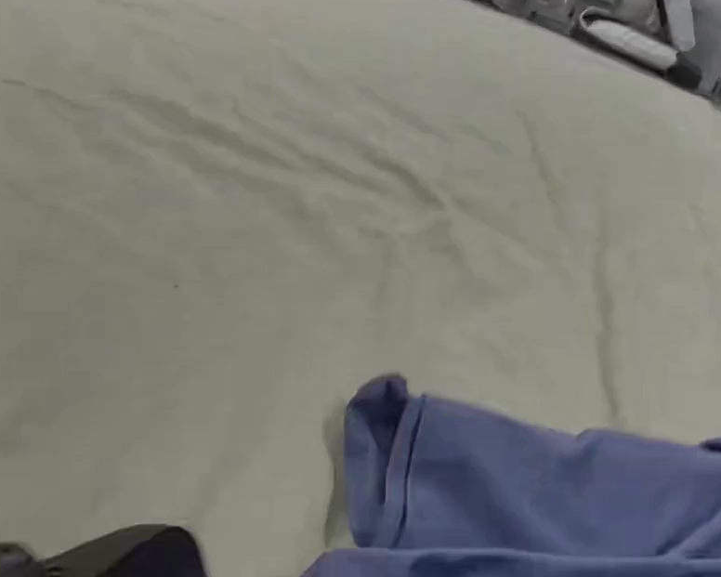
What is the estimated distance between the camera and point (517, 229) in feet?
1.253

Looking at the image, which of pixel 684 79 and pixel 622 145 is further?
pixel 684 79

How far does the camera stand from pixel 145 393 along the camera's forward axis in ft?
0.734

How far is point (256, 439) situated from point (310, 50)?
1.525 ft

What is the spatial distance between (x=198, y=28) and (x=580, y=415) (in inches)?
21.40

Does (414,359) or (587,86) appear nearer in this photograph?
(414,359)

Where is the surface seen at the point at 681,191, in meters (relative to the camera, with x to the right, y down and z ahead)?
(0.376, -0.117, 0.537)

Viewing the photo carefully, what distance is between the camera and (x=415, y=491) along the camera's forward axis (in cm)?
21.1

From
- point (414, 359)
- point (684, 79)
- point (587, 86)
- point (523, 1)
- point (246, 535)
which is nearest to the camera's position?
point (246, 535)

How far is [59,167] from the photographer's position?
31.8cm

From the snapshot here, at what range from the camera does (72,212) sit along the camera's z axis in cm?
29.3

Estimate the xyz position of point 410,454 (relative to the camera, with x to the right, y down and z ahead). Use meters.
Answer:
(0.020, 0.072, 0.220)

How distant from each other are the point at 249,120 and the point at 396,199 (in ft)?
0.459

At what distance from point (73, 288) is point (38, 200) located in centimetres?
8.4

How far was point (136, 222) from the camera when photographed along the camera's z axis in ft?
0.980

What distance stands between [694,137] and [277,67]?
2.256 feet

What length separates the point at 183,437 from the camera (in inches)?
8.38

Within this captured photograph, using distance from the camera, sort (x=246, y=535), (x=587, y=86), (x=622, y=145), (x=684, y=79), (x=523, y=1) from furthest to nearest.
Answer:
(x=523, y=1)
(x=684, y=79)
(x=587, y=86)
(x=622, y=145)
(x=246, y=535)

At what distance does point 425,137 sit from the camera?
0.457 m

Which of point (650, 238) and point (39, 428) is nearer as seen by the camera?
point (39, 428)

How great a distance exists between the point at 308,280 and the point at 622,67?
1.024 meters

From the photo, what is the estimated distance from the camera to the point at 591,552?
0.202m

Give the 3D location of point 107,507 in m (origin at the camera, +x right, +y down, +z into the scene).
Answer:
(-0.102, 0.083, 0.183)
